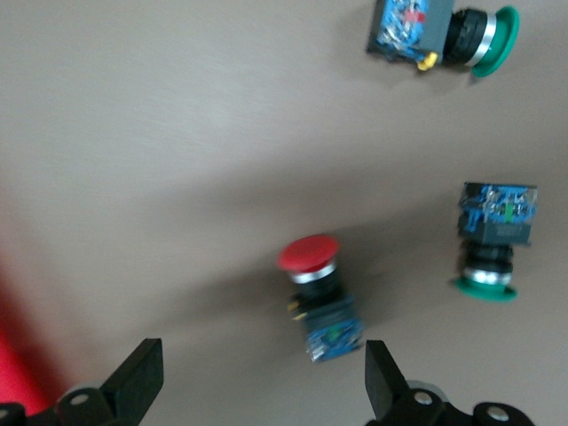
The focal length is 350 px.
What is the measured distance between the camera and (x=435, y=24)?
0.643 ft

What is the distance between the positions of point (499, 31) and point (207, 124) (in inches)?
7.27

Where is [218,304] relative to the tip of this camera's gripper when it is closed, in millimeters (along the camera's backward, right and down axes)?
(-78, -38, 0)

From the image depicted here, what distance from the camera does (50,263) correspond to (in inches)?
8.90

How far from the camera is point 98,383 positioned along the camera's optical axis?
9.56 inches

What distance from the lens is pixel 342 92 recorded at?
22.1 cm

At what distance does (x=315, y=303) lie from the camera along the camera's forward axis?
220mm

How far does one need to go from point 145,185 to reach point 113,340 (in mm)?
113

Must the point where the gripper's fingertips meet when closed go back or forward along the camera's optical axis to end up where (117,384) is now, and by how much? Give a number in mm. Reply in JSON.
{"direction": "back", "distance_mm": 50}

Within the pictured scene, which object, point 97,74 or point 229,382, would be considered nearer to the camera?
point 97,74

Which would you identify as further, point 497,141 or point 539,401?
point 539,401

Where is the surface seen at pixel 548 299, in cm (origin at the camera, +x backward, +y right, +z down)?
(-26.6, 20.4, 6.4)

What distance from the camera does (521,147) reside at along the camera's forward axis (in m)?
0.24

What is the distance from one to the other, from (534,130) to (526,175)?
3.2 centimetres

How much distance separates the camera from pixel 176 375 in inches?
9.86

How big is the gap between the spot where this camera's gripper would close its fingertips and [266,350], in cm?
9.6

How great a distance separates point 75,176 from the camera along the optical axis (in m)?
0.22

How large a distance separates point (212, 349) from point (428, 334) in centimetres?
16.3

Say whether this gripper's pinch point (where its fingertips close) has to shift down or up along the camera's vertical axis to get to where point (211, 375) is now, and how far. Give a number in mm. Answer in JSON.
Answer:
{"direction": "down", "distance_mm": 55}

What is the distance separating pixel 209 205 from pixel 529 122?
0.23 meters

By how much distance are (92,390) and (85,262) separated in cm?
14.3

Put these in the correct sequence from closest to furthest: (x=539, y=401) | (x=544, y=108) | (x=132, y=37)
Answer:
1. (x=132, y=37)
2. (x=544, y=108)
3. (x=539, y=401)

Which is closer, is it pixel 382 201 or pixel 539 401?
pixel 382 201

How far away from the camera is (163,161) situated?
0.22 meters

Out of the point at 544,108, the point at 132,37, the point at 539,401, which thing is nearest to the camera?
the point at 132,37

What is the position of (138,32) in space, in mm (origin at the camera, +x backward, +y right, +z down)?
(-204, -89, -111)

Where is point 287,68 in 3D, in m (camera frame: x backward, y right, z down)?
(-0.215, 0.001, -0.093)
